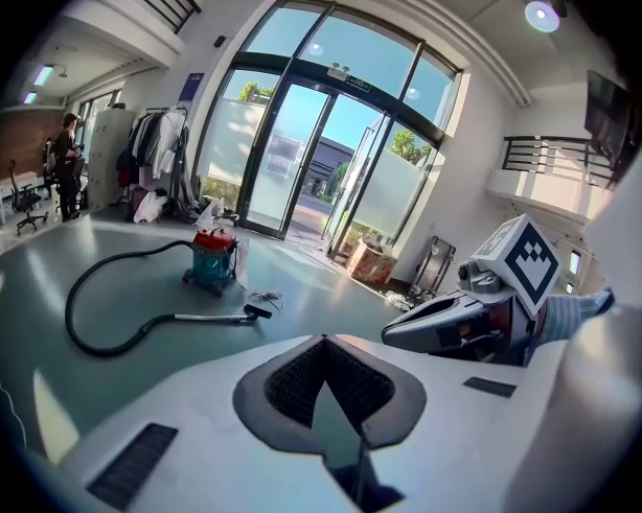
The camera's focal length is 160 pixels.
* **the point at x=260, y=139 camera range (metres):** 1.87
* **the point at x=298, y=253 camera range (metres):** 2.33
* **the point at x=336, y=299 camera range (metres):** 1.65
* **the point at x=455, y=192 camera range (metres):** 1.97
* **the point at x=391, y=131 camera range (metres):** 1.92
